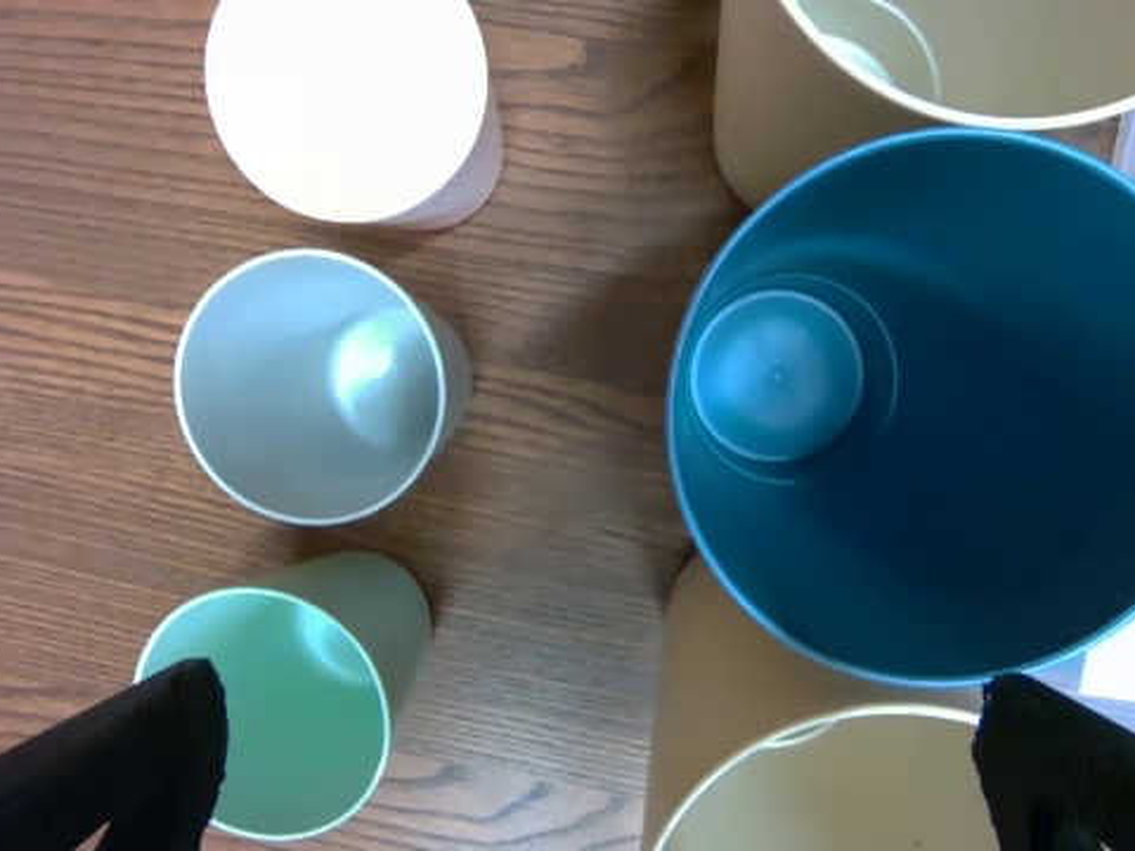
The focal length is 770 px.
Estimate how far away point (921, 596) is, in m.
0.160
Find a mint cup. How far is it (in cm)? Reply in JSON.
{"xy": [313, 641], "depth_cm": 30.4}
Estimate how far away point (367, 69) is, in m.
0.202
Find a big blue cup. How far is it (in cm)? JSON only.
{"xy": [954, 403], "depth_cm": 21.6}
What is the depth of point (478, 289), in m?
0.290
